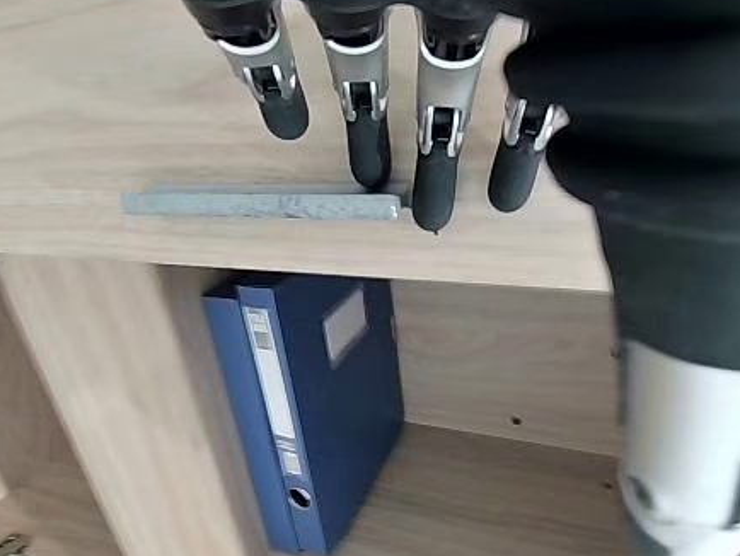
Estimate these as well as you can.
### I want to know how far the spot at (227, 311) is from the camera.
42.0 cm

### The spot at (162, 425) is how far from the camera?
40.2 cm

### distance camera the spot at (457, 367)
62.2 cm

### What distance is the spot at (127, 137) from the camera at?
22.4 cm

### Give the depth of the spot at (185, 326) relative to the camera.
40.8 cm

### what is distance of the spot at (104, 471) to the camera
36.7 cm

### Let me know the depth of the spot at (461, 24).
11.7 cm

